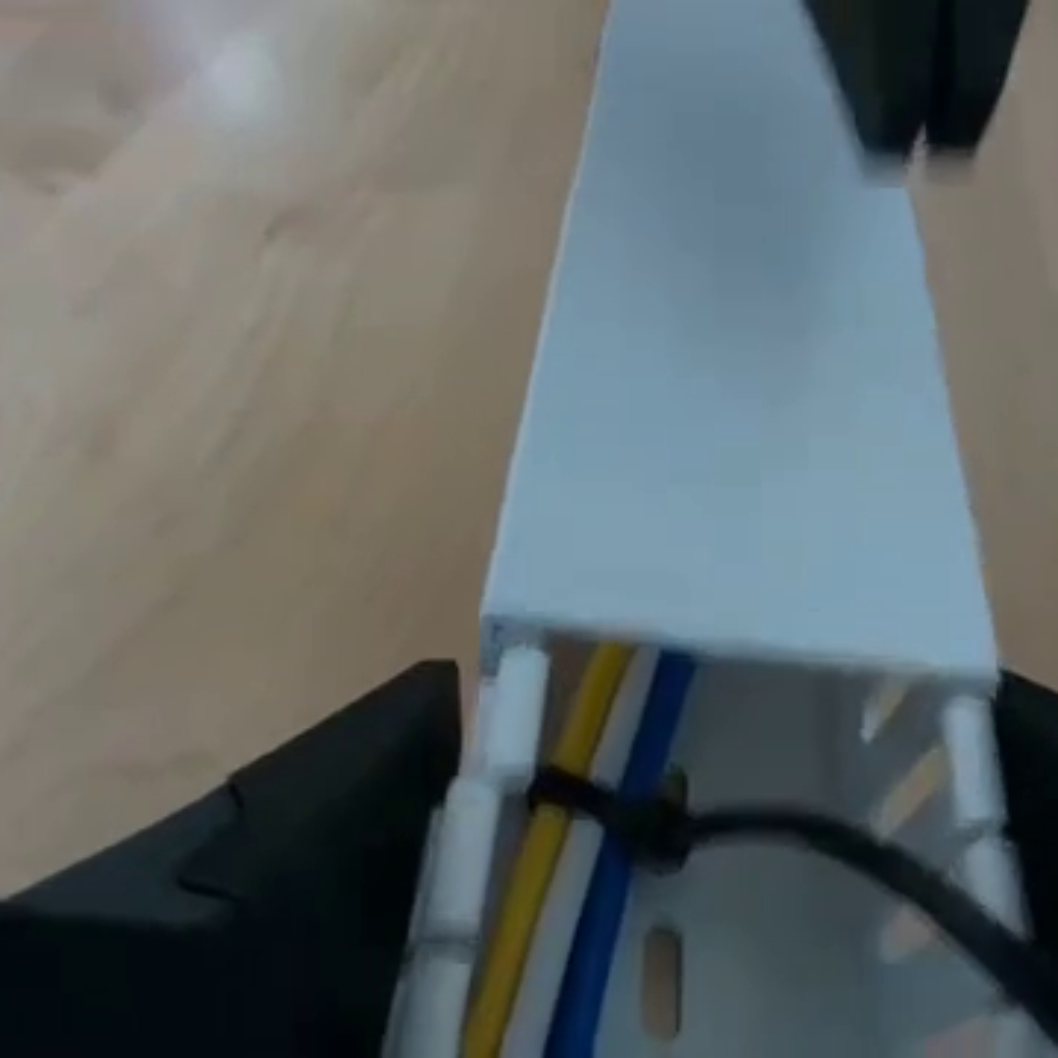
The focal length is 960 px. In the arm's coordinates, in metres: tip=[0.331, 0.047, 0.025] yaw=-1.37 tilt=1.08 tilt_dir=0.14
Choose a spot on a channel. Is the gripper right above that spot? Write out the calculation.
Channel: pixel (753, 415)
Going straight down, the gripper lands at: (715, 704)
Offset right in the image: about 0.002 m
Offset up in the image: about 0.027 m
Image right, in the arm's axes = (cos(yaw), sin(yaw)) = (cos(-1.37), sin(-1.37)) = (0.199, -0.980)
Image up, in the arm's axes = (-sin(yaw), cos(yaw)) = (0.980, 0.199)
Move = offset right * image right + offset up * image up = 0.002 * (0.199, -0.980) + 0.027 * (0.980, 0.199) = (0.027, 0.003) m
New position = tip + move = (0.331, 0.047) + (0.027, 0.003) = (0.358, 0.050) m
Length of the move = sqrt(0.027^2 + 0.003^2) = 0.027 m
Lined up (within 0.02 m)? 0.027 >= 0.02, so no
